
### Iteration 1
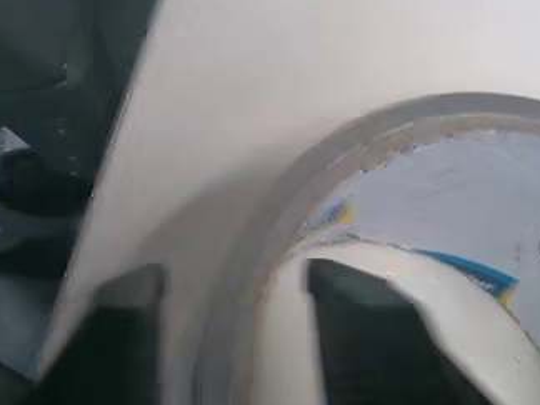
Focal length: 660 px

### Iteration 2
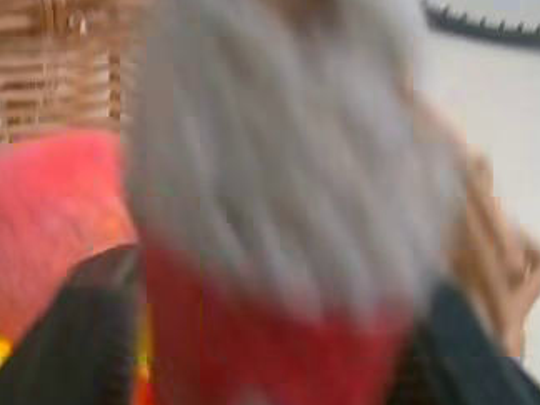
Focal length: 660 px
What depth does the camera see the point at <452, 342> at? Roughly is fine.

7 cm

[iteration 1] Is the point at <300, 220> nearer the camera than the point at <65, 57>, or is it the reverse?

the point at <300, 220>

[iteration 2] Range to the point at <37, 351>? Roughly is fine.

6 cm

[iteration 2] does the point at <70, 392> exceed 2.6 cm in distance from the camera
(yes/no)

yes

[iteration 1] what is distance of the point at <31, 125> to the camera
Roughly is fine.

48 cm

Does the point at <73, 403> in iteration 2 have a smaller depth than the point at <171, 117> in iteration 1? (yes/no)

yes

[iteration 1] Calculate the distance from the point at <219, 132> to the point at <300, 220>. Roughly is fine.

5 cm

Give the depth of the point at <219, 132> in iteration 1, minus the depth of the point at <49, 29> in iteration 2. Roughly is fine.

-9 cm

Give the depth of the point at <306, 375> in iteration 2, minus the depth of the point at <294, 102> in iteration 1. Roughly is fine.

-9 cm

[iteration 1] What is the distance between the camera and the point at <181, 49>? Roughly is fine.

15 cm

